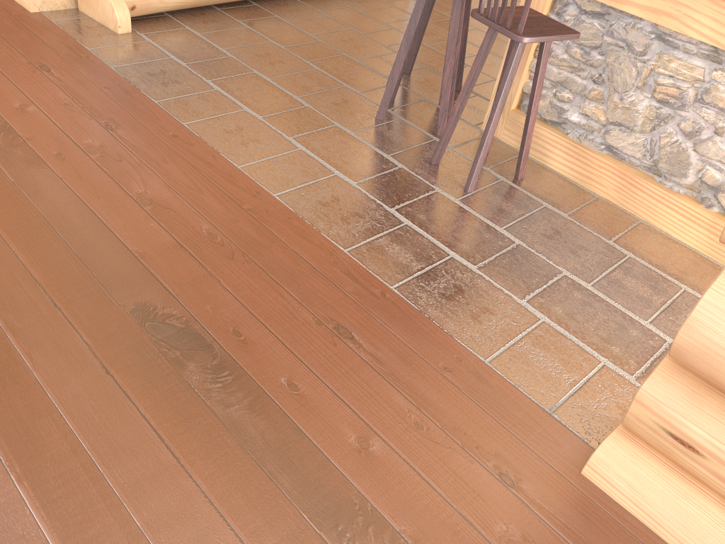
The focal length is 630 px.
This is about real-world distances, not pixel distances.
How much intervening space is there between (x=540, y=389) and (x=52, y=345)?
1769 mm

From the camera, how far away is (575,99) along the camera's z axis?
3.63m

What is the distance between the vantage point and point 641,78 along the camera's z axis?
3294 mm

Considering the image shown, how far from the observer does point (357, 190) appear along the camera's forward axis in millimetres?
3257

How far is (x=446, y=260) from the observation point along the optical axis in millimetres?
2915

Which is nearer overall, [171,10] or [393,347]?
[393,347]

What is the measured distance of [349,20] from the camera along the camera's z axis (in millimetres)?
5281

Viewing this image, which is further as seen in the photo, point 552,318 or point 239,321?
point 552,318

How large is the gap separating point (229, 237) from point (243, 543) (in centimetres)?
140

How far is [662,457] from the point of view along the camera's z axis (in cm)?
204

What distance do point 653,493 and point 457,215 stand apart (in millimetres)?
1641

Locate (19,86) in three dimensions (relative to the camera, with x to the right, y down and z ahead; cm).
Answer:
(-192, -104, 352)

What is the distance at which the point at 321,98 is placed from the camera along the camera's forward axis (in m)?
4.03

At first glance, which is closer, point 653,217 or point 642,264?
point 642,264

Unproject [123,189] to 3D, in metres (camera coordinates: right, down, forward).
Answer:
(-1.12, -0.39, 2.93)

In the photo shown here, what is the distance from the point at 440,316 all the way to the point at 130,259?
4.24 ft

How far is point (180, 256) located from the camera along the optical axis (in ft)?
8.64

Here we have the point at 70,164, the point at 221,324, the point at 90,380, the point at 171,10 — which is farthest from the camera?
the point at 171,10

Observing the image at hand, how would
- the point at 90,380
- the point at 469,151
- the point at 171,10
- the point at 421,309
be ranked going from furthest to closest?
the point at 171,10, the point at 469,151, the point at 421,309, the point at 90,380

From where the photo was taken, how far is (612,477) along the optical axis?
2056 millimetres

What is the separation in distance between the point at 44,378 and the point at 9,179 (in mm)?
1236

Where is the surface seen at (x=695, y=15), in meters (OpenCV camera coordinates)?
(1.57, -1.21, 2.96)

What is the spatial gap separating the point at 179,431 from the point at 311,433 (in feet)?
1.37
